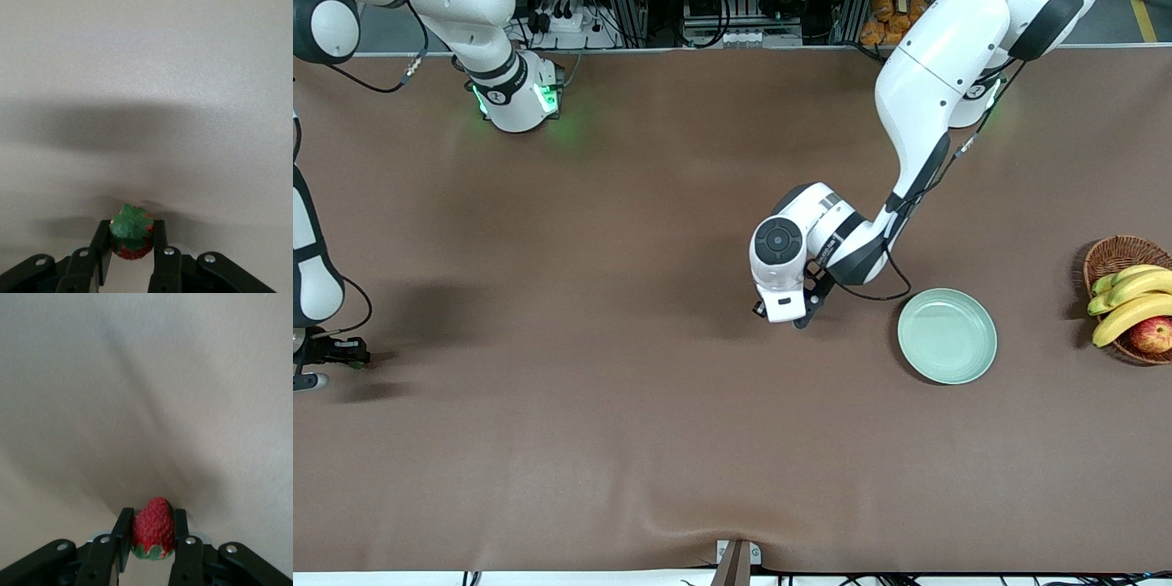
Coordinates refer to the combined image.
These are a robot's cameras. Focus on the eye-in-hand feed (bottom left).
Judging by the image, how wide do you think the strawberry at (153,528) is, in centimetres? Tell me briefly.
To grasp the strawberry at (153,528), the gripper must open about 2.5 centimetres.

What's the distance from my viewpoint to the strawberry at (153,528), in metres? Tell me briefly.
The z-distance from the camera to the strawberry at (153,528) is 0.132 metres.

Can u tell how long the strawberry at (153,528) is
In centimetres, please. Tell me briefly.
In real life, the strawberry at (153,528) is about 3.6 centimetres long.

